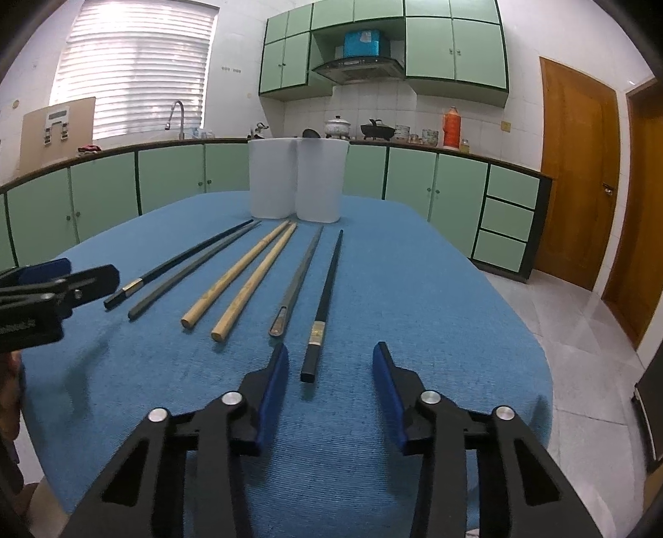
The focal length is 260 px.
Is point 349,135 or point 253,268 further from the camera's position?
point 349,135

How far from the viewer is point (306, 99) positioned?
2.345m

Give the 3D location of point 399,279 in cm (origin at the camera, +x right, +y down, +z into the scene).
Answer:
(5.6, 0.8, 21.0)

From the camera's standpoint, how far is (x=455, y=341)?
0.139 m

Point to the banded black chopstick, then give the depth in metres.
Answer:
(319, 316), 0.152 metres

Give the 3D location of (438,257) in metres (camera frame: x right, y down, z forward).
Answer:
(0.117, -0.014, 0.264)

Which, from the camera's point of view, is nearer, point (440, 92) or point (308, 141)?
point (308, 141)

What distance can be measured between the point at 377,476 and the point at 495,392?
0.076 m

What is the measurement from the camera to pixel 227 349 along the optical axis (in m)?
0.124

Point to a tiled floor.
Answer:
(581, 312)

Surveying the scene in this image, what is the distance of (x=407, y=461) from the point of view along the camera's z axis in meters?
0.076

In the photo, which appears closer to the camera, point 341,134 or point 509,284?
point 509,284

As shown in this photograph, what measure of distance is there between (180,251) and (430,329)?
25.0 cm

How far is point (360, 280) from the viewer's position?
20.2 centimetres

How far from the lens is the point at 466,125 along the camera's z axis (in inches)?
66.92

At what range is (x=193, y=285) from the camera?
18.0 cm

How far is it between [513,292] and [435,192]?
826 millimetres

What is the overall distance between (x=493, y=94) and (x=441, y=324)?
2.060 metres

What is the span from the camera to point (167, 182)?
49.29 inches

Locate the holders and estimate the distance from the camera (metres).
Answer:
(295, 181), 0.356 metres
